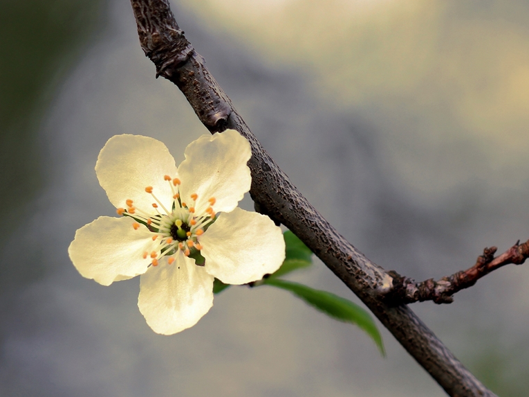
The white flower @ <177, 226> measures 2.3 cm across.
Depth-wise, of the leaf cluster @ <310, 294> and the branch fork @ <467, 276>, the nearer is the branch fork.
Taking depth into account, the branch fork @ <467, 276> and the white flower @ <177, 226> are 3.3 cm apart.
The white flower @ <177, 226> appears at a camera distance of 8.6 cm.
